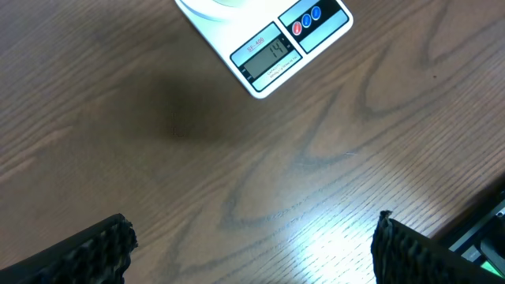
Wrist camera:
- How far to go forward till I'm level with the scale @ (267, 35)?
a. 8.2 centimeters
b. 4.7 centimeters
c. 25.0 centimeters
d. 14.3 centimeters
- c
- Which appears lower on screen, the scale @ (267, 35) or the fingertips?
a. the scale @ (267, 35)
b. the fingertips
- b
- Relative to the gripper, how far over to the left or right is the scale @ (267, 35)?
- Right 1.5 centimeters
